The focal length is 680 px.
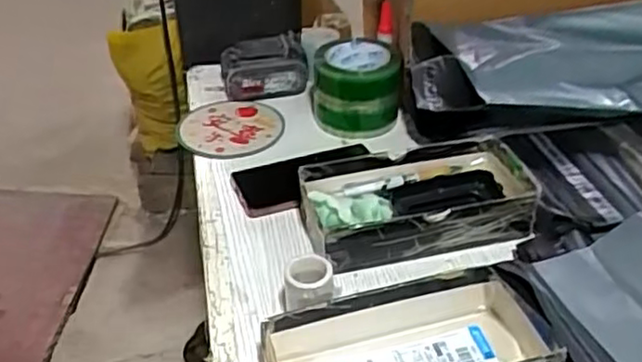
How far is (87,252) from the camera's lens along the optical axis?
5.963ft

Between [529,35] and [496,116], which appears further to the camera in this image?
[529,35]

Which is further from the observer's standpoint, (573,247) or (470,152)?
(470,152)

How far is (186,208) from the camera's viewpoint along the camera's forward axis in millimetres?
2002

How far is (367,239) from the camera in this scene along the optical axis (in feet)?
2.093

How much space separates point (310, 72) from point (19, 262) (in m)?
1.216

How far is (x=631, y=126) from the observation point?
0.844m

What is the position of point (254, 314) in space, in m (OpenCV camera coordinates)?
(-0.059, 0.119, 0.610)

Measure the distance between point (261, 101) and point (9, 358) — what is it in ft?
3.338

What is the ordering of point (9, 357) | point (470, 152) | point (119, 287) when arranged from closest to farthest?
1. point (470, 152)
2. point (9, 357)
3. point (119, 287)

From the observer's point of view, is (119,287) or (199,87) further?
(119,287)

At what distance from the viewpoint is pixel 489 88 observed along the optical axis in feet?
2.678

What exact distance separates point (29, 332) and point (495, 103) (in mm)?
1299

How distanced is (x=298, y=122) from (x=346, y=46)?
11.8cm

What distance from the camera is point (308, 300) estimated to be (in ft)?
1.829

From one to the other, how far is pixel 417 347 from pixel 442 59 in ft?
1.372

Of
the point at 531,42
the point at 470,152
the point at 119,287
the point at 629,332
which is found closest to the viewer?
the point at 629,332

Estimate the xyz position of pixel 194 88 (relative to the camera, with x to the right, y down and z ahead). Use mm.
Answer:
(-179, -131, 964)

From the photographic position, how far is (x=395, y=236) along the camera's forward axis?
0.645m

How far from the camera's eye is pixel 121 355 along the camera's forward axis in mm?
1578

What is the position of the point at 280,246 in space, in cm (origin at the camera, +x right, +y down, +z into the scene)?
(-4.2, 6.7, 70.0)

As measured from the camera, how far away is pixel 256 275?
65.6 cm

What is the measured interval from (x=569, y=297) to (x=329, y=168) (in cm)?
26.2
